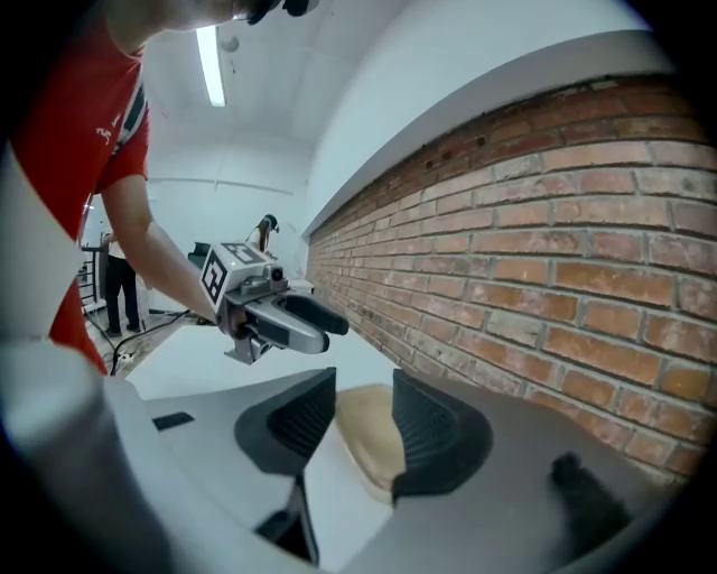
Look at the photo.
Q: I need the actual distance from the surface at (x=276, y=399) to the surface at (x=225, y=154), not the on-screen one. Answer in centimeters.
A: 376 centimetres.
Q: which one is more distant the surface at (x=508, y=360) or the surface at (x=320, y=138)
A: The surface at (x=320, y=138).
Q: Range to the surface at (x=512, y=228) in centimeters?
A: 28 centimetres.
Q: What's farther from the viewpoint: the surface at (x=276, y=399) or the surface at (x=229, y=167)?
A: The surface at (x=229, y=167).
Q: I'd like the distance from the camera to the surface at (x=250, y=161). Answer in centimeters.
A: 218 centimetres.
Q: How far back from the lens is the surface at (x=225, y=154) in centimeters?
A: 198 centimetres.
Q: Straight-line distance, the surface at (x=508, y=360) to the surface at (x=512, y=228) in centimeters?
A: 28 centimetres.
